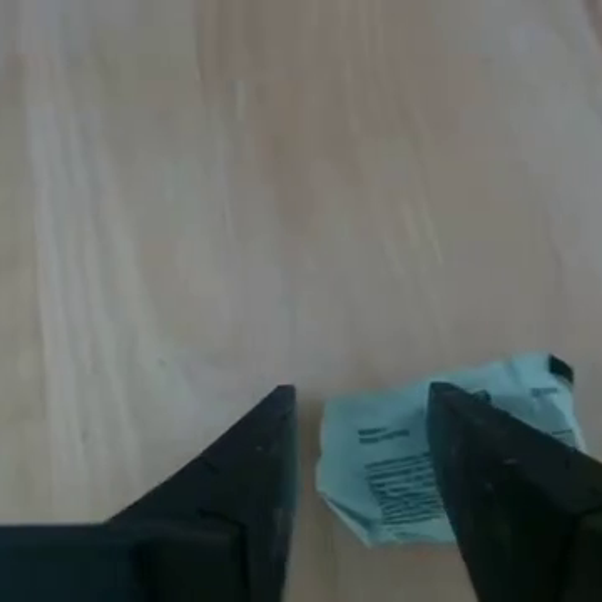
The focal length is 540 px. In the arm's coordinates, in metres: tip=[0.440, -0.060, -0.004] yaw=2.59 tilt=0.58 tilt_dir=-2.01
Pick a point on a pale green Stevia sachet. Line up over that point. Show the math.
Pale green Stevia sachet: at (392, 467)
Where the gripper would land: (358, 401)
Offset right in the picture ≈ 0.006 m
Offset up in the picture ≈ -0.013 m
Picture right, in the arm's axes = (cos(yaw), sin(yaw)) = (cos(2.59), sin(2.59)) = (-0.852, 0.524)
Picture up, in the arm's axes = (-sin(yaw), cos(yaw)) = (-0.524, -0.852)
Move = offset right * picture right + offset up * picture up = 0.006 * (-0.852, 0.524) + (-0.013) * (-0.524, -0.852) = (0.002, 0.014) m
Target = tip + move = (0.440, -0.060) + (0.002, 0.014) = (0.442, -0.046) m
Distance to move = sqrt(0.002^2 + 0.014^2) = 0.014 m
Lined up already (within 0.02 m)? 0.014 < 0.02, so yes
